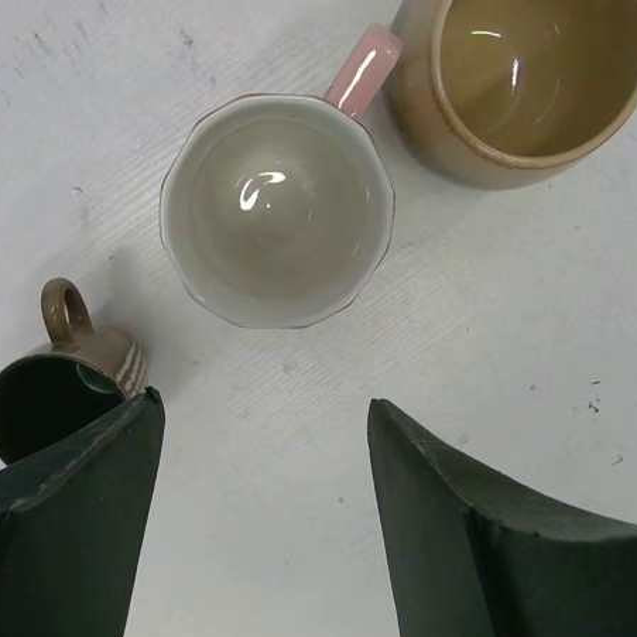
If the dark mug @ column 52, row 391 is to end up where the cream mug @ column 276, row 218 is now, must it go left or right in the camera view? Right.
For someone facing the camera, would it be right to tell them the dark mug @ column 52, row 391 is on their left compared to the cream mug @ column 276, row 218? No.
